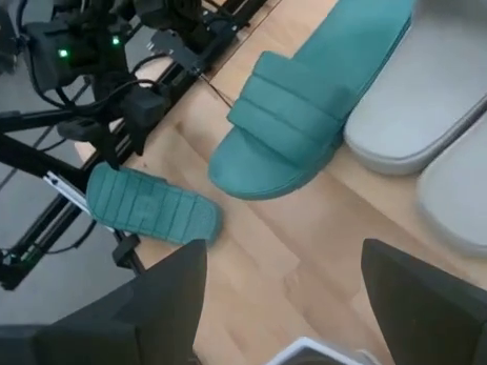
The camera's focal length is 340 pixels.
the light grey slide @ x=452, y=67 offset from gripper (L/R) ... right 15 centimetres
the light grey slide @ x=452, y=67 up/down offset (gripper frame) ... up 5 centimetres
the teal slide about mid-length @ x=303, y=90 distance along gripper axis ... 20 centimetres
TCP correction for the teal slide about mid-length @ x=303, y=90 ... right 3 centimetres / up 3 centimetres
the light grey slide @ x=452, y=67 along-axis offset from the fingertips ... 19 centimetres
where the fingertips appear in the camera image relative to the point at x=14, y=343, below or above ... above
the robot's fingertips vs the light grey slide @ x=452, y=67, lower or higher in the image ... lower
